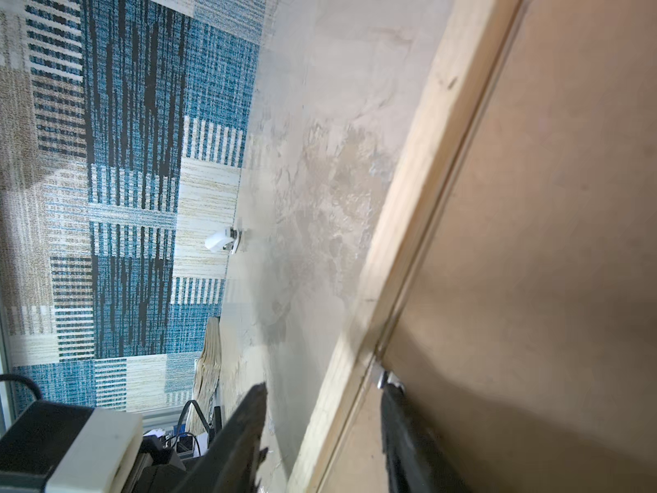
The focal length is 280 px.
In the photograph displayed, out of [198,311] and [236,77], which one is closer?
[236,77]

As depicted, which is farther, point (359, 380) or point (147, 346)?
point (147, 346)

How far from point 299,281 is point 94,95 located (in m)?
0.492

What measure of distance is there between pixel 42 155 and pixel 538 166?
65.5 centimetres

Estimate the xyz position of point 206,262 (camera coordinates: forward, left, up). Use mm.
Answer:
(632, 280, -34)

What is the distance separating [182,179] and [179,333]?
365 millimetres

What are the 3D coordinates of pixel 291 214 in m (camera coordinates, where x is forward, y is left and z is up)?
(0.238, 0.032, 0.026)

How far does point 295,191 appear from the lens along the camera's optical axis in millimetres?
235

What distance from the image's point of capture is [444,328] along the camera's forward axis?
88 millimetres

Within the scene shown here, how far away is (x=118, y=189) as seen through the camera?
19.86 inches

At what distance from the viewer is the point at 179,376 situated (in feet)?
2.419

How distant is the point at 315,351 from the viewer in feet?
0.589

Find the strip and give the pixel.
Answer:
[403,213]

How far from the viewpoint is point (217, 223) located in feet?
1.975

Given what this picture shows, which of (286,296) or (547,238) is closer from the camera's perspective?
(547,238)

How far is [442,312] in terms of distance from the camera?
0.089 metres

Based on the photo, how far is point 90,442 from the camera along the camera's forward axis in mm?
120

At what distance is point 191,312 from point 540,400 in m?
0.726
